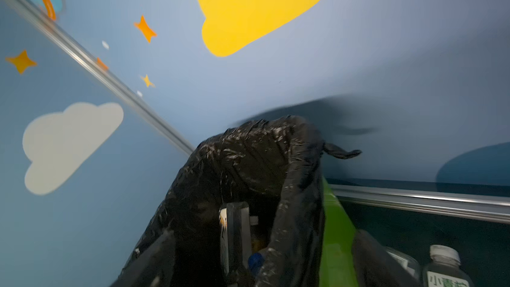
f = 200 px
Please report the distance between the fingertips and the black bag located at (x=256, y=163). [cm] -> 33.8 cm
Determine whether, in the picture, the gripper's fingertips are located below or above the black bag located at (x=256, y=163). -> below
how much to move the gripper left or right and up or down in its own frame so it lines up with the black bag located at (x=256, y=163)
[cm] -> 0.3 cm right, 17.1 cm down
